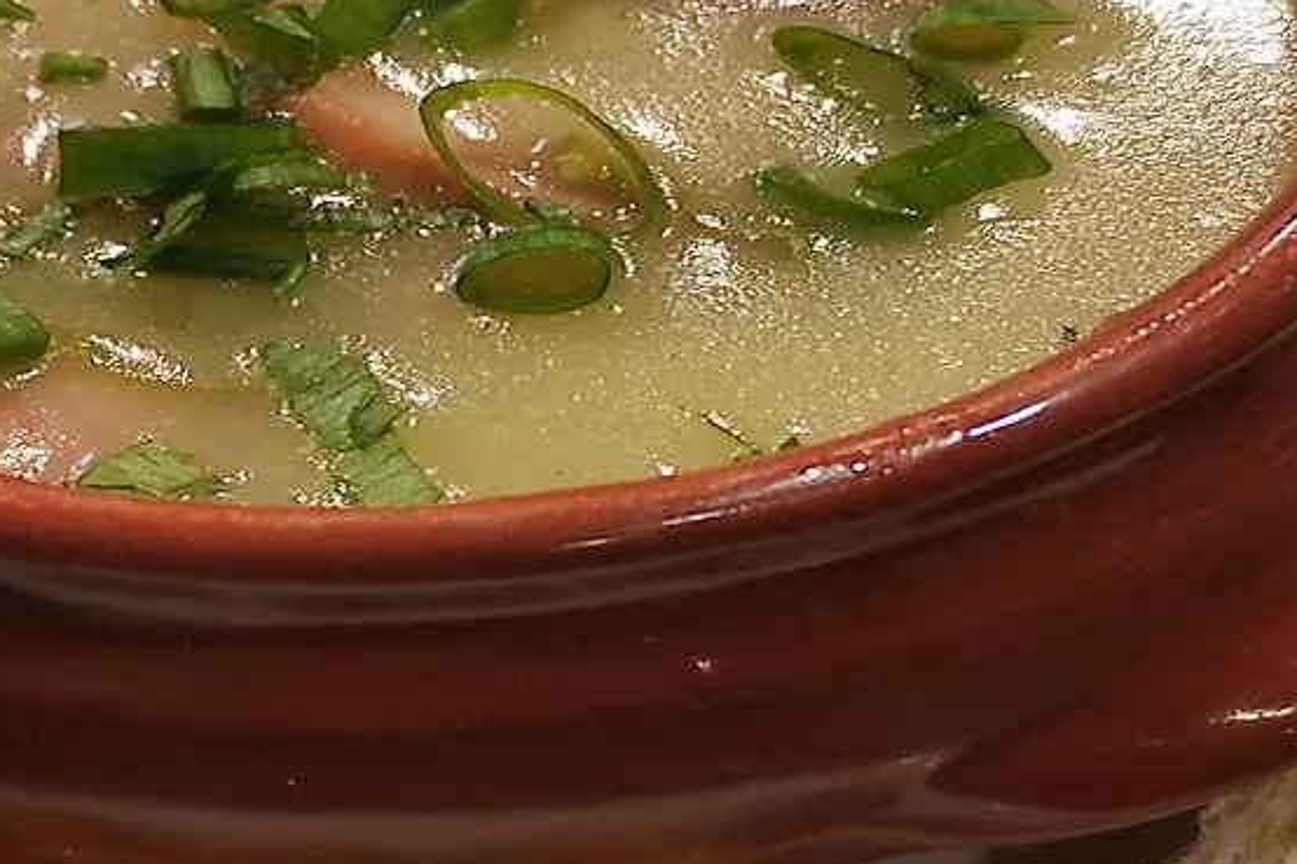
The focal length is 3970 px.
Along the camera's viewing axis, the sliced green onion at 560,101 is 222 mm out.
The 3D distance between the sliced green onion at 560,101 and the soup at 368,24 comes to 14 mm.
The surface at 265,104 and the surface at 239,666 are 50 mm apart.
